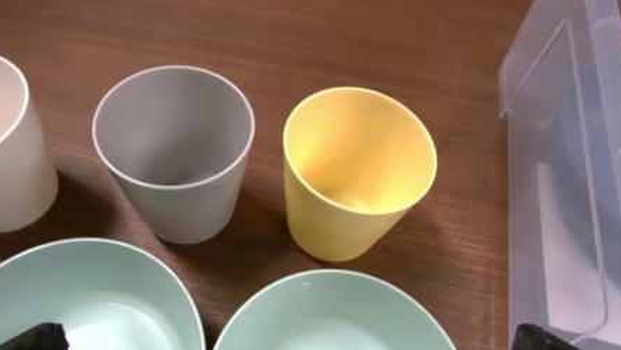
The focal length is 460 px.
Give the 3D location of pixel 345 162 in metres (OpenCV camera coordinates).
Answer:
(0.021, -0.008, 0.287)

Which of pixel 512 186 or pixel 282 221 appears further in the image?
pixel 512 186

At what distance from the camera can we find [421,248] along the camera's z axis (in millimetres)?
296

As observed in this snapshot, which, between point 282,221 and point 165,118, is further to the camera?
point 282,221

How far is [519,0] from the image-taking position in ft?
1.52

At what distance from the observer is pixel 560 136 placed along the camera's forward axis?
25.9 cm

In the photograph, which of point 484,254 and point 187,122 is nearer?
point 187,122

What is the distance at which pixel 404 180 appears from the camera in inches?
9.85

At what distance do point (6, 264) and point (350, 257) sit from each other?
0.18 m

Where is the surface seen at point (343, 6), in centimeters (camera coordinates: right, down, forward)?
(3.0, -15.4, 42.6)

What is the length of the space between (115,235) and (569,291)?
0.802 ft

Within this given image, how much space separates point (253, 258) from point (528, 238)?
164 mm

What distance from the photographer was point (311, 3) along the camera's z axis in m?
0.42

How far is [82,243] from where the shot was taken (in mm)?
219

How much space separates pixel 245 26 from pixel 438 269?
0.832 feet

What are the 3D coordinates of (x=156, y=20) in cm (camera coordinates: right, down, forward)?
(-13.0, -13.0, 38.5)

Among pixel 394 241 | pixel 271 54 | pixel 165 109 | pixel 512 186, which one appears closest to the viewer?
pixel 165 109

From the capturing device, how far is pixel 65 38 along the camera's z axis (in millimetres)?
360

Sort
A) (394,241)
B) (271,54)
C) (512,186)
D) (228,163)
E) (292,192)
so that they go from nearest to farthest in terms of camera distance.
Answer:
(292,192) < (228,163) < (394,241) < (512,186) < (271,54)

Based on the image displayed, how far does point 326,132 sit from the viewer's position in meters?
0.26

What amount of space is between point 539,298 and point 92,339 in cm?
23.7

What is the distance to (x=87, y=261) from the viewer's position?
0.23m

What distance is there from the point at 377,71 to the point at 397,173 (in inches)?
5.91
